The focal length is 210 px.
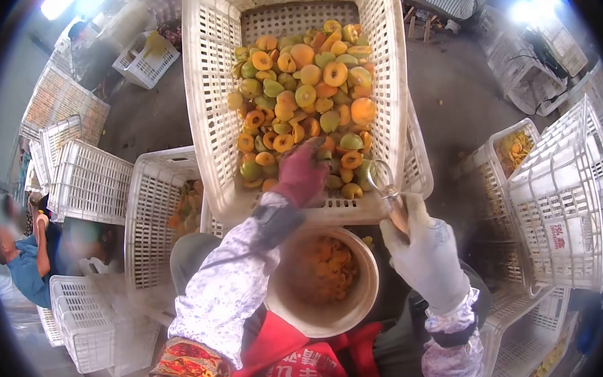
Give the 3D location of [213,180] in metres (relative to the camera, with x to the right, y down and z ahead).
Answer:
(-0.171, -0.016, 0.390)

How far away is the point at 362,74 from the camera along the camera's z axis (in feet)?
1.141

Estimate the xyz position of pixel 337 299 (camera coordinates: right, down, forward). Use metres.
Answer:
(0.111, 0.342, 0.583)

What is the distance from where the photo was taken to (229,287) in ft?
0.768

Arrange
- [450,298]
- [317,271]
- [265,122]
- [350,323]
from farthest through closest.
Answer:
[317,271]
[265,122]
[350,323]
[450,298]

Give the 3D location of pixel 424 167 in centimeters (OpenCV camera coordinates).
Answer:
(27.1, -4.8, 41.0)

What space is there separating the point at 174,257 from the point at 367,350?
37.4 cm

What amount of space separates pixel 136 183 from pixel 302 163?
0.582 meters

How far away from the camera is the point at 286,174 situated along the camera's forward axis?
38.0cm

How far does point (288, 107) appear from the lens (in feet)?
1.378

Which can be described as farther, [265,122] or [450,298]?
[265,122]

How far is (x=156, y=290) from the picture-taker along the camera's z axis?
0.574 meters

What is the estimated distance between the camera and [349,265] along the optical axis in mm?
585

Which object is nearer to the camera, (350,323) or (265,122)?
(350,323)

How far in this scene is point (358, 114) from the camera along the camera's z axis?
1.317ft

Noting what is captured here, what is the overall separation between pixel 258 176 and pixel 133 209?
1.509 ft

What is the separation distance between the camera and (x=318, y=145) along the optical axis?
40.3 cm

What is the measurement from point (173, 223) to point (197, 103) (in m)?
0.584

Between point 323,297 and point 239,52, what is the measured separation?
0.726 m

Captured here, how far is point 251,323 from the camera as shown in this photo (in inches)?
13.21

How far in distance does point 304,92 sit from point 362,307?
485mm

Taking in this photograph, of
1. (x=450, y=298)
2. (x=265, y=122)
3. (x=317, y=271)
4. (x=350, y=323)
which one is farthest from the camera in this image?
(x=317, y=271)
